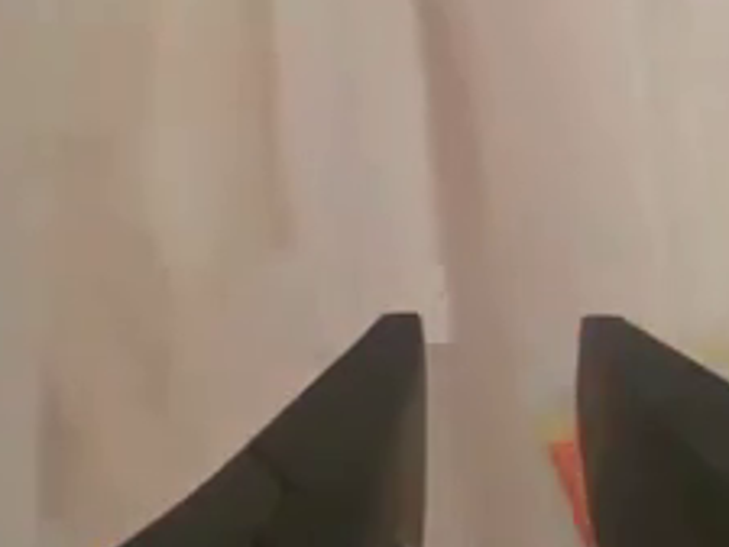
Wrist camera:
The surface at (221, 257) has a depth from the camera of 0.307 m.
Comparing the surface at (558, 1) and the surface at (92, 254), the smaller distance from the camera belongs to the surface at (558, 1).
The surface at (85, 124) is at a depth of 0.339 m.
The surface at (513, 267) lies at a distance from the surface at (85, 124) of about 0.154 m.
The estimated depth of the surface at (575, 457) from the camera is 0.251 m.
